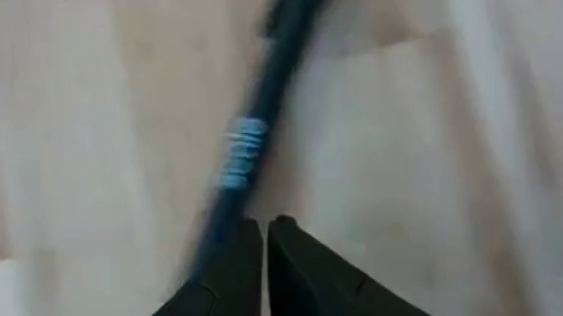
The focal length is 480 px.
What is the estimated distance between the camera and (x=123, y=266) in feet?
0.398

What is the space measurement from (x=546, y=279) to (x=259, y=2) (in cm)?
9.4

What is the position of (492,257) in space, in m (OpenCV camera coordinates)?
(0.048, 0.023, 0.115)

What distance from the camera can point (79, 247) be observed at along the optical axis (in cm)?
12.3

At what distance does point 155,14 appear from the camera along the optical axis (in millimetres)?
127

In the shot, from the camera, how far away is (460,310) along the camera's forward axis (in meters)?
0.115

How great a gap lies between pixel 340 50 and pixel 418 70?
1.9 cm

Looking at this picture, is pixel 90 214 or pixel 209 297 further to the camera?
pixel 90 214

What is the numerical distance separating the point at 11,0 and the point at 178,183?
74 millimetres

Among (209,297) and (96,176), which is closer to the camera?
(209,297)

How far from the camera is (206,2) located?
126 millimetres

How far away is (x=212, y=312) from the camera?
0.063 m

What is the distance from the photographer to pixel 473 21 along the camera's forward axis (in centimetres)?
12.0

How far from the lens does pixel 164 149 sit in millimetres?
123

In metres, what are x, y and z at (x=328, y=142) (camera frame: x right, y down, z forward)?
(0.011, -0.004, 0.120)

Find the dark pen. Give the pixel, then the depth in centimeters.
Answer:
(260,127), 11.8 centimeters

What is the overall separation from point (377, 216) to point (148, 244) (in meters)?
0.058
